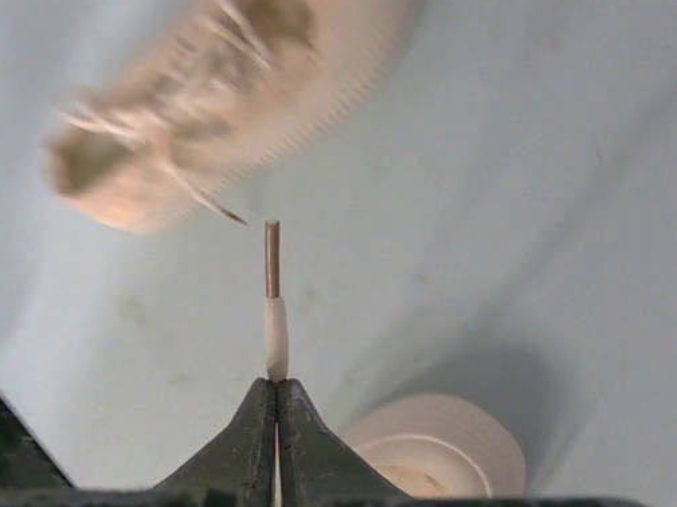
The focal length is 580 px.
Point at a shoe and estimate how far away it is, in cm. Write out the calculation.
Position in the image: (267, 62)
Opposite edges: (170, 28), (293, 148)
Span in pixels = √((293 − 170)² + (148 − 28)²) = 172 px
Actual span ≈ 9.5 cm
Distance = focal length × actual span / span in pixels = 580 × 9.5 / 172 = 32.0 cm
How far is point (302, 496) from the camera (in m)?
0.07
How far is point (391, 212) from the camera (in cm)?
33.6
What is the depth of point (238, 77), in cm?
30.7
